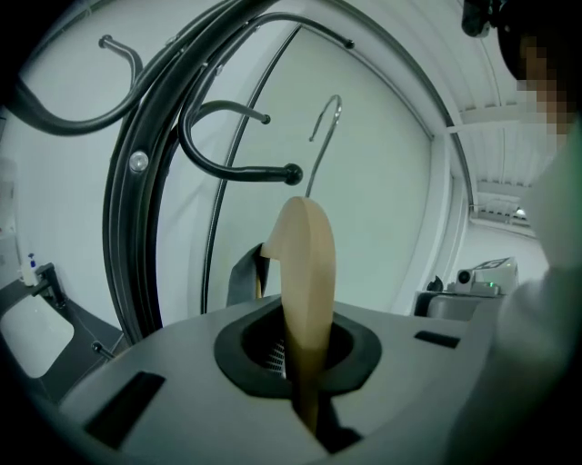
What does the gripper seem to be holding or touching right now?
a wooden clothes hanger
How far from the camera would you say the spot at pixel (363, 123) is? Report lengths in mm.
The distance between the lens and the spot at pixel (363, 123) is 586 mm.
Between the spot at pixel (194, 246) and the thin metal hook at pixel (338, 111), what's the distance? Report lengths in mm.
The Euclidean distance from the spot at pixel (194, 246) to the thin metal hook at pixel (338, 111) measures 859 mm.
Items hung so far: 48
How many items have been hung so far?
48 items
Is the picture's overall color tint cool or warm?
cool
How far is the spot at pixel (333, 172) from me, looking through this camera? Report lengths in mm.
The range from the camera to the spot at pixel (333, 172) is 582 mm.
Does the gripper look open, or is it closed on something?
closed on something
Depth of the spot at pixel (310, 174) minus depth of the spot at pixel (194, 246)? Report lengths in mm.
Compared with the spot at pixel (194, 246), the spot at pixel (310, 174) is farther from the lens by 157 mm.
